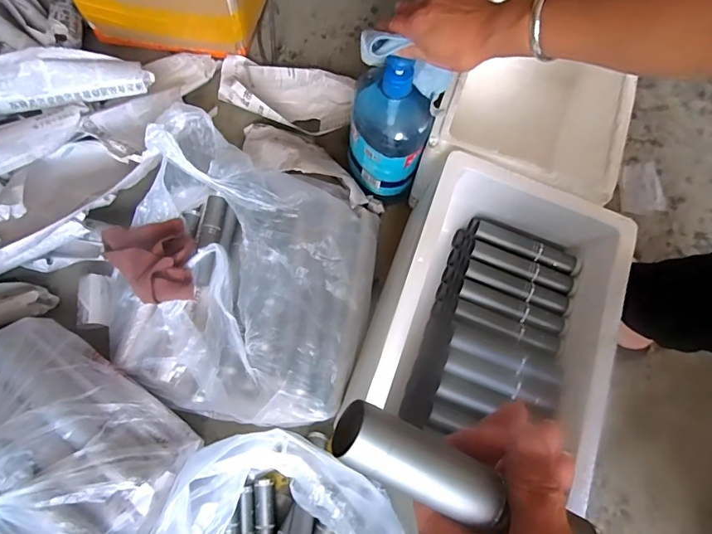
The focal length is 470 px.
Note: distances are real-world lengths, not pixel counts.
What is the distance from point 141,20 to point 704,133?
2.990 feet

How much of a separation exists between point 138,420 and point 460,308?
1.298 feet

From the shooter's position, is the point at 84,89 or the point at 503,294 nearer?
the point at 503,294

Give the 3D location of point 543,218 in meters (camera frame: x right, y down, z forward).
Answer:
(0.221, -0.058, 0.577)

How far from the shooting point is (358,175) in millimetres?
682

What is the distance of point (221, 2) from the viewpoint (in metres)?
0.670

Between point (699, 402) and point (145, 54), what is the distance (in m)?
1.012

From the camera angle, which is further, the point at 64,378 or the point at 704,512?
the point at 704,512

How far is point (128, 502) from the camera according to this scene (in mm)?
469

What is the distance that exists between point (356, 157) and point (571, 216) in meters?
0.280

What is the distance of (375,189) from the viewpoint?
0.678 metres

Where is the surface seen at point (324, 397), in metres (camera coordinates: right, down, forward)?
(-0.038, 0.155, 0.552)

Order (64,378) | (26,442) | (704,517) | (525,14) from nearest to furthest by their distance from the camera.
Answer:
(525,14), (26,442), (64,378), (704,517)

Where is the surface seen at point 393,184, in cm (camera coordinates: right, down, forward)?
(5.1, -11.6, 66.2)

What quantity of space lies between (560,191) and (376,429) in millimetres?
451

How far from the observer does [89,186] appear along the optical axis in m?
0.644

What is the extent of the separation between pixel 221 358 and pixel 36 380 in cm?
21.1

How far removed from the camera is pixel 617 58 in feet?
1.165

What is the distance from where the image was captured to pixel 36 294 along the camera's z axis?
60.7cm

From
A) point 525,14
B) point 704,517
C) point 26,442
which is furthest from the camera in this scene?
point 704,517

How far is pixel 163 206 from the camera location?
620 millimetres

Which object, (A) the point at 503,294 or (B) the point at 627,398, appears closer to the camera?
(A) the point at 503,294

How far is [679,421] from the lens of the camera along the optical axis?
62.2 centimetres
